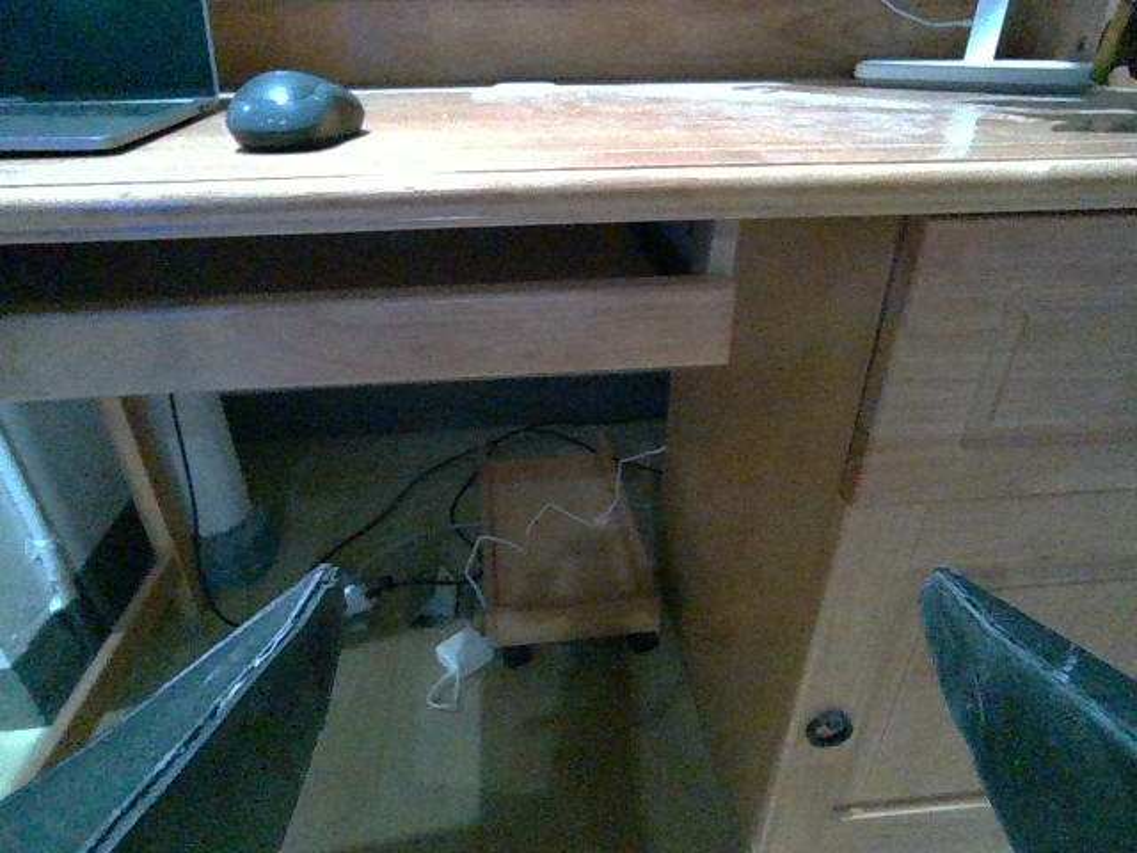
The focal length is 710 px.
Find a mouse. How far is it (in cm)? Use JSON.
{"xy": [286, 111], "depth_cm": 37.8}
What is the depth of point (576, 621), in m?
1.03
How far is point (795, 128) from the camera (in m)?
0.45
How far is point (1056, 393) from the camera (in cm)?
43.3
